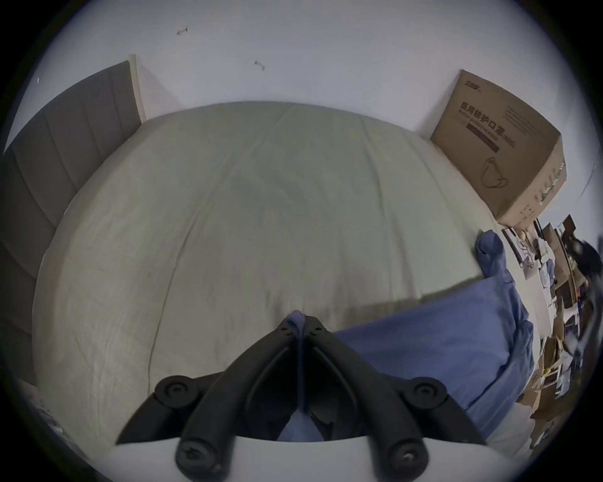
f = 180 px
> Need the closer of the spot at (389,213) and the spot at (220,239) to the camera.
The spot at (220,239).
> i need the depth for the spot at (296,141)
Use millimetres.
About 374 mm.
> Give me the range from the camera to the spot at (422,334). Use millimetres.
About 148 mm.
